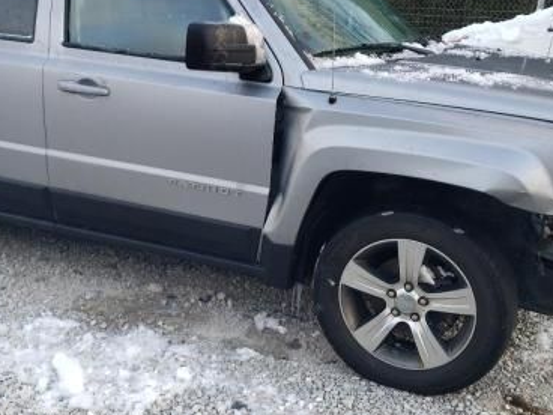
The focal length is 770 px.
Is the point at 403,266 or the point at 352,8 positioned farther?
the point at 352,8

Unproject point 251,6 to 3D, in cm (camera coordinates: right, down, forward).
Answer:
(-11, -89, 338)

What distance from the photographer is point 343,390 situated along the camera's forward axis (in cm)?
339

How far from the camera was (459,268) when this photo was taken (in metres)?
3.17

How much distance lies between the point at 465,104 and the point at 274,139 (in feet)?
2.61

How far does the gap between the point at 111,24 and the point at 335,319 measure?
174cm

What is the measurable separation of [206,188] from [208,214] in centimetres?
12

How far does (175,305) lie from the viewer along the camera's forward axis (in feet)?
13.3

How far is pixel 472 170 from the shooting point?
9.82 feet

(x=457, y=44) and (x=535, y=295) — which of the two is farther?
(x=457, y=44)

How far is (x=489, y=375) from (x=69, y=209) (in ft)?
7.09

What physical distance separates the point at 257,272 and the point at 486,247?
1.00m

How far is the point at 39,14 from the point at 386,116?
72.3 inches

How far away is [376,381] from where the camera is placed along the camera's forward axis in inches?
135

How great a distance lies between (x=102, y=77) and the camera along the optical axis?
11.8 ft

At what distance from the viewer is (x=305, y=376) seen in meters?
3.48

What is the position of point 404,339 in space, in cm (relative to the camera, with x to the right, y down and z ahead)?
(56, 58, 349)

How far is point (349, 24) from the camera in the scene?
382 cm

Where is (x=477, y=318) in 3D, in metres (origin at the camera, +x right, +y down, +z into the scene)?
(0.80, 0.44, 3.19)

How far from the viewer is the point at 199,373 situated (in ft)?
11.3
